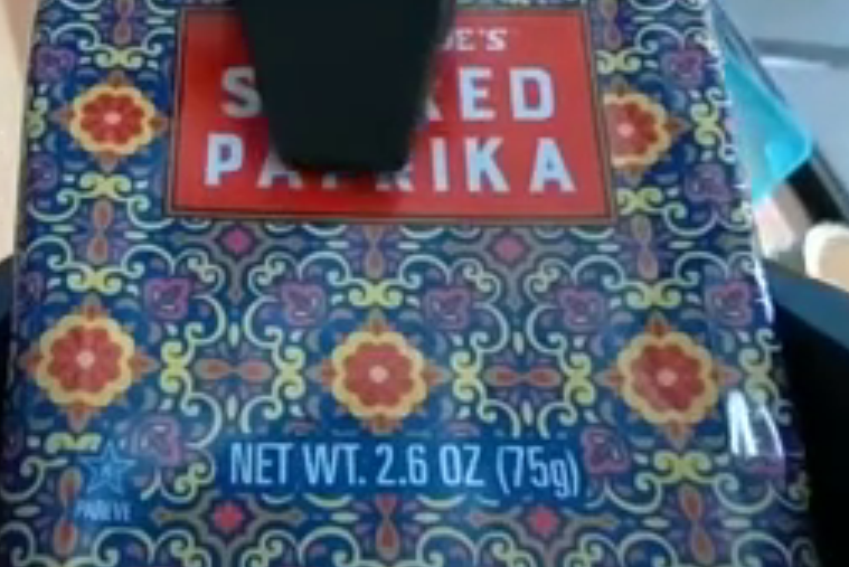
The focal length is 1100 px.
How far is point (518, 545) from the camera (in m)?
0.076
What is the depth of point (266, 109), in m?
0.088
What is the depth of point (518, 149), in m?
0.090
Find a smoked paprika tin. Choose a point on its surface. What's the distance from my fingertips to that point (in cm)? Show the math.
Where the fingertips would meet: pixel (402, 312), depth ≈ 10.9 cm
Smoked paprika tin: pixel (404, 464), depth ≈ 7.9 cm
Ahead = object depth − fingertip depth = 7.9 − 10.9 = -3.0 cm
Right of the fingertips ≈ -0.3 cm
Down from the fingertips ≈ 0.6 cm
Distance = √(ahead² + right² + down²) = √((-3.0)² + (-0.3)² + 0.6²) = 3.1 cm
